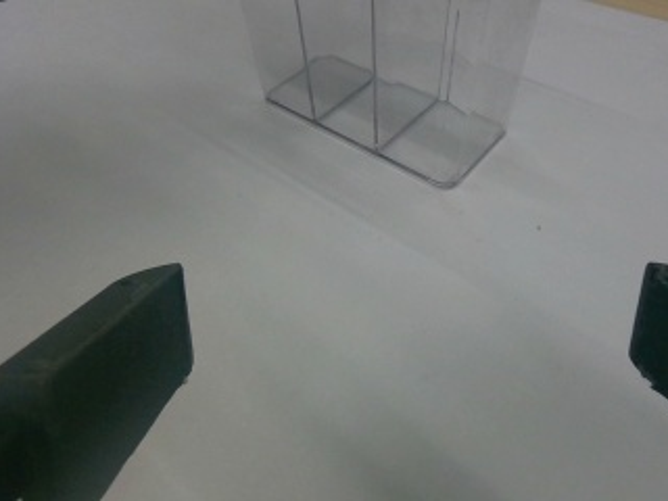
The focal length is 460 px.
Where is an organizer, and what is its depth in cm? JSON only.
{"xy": [393, 69], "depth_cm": 18.2}
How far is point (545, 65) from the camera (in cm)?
27.2
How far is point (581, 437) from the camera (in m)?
0.142
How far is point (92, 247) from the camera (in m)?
0.199
